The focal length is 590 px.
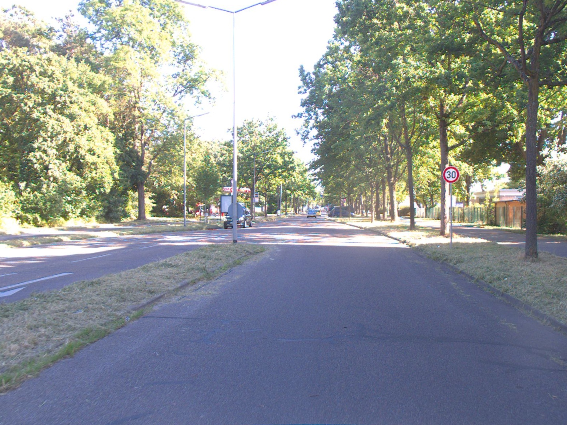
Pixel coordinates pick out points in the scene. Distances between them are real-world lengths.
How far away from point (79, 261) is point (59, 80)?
2842 centimetres

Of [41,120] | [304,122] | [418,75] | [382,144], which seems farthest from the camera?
[382,144]

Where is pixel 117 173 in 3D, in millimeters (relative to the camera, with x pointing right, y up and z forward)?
(-13813, 3095, 49058)

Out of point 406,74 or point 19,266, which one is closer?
point 19,266

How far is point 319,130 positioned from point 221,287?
42777 millimetres

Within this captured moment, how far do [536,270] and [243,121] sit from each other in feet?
226

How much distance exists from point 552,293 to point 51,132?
3769cm

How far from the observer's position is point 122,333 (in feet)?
23.5

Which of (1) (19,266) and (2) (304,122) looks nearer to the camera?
(1) (19,266)

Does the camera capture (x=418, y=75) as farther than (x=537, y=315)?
Yes

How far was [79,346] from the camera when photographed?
638 cm

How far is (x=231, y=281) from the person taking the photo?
12221 mm

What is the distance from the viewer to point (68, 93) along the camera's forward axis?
4197 cm

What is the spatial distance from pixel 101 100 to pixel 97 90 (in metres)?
1.43

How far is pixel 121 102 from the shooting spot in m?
55.6

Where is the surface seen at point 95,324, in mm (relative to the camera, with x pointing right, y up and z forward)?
(-2321, -1321, 7264)

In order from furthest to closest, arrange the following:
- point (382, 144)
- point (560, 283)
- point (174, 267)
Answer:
1. point (382, 144)
2. point (174, 267)
3. point (560, 283)

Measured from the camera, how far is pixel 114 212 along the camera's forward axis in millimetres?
52471

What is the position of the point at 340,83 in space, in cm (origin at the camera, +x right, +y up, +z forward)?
(392, 844, 4002)

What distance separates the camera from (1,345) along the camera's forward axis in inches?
240

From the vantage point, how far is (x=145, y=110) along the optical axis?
175 feet

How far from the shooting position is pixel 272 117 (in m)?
79.0

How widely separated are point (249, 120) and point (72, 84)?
1326 inches
